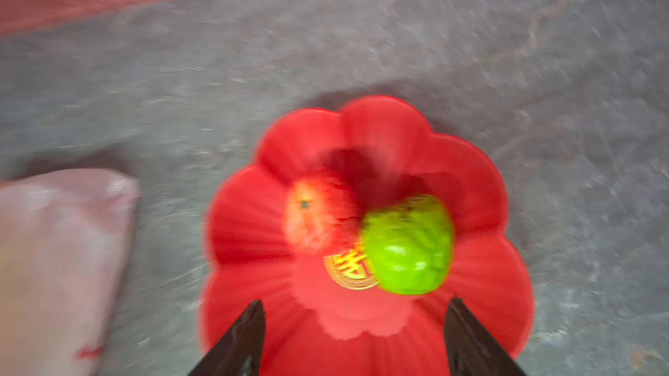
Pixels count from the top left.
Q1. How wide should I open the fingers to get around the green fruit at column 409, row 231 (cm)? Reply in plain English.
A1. To fit around the green fruit at column 409, row 231, the fingers should spread 6.5 centimetres.

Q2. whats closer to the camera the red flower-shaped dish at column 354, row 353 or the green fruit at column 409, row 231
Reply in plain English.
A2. In the comparison between the red flower-shaped dish at column 354, row 353 and the green fruit at column 409, row 231, the closer to the camera is the green fruit.

